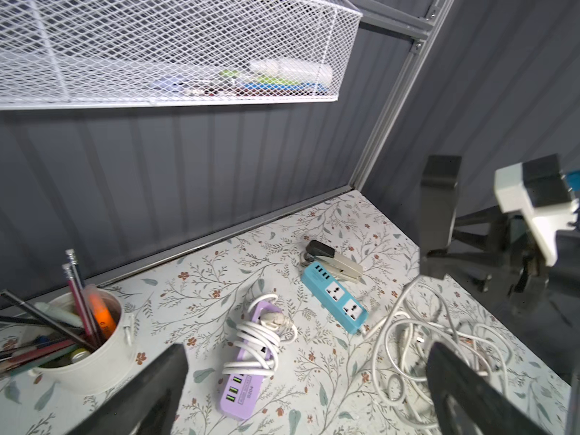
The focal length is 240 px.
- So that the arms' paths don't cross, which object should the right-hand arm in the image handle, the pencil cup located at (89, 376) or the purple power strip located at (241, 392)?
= the purple power strip
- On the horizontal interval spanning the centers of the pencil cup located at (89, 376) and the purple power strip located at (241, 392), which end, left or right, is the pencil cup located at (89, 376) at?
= left
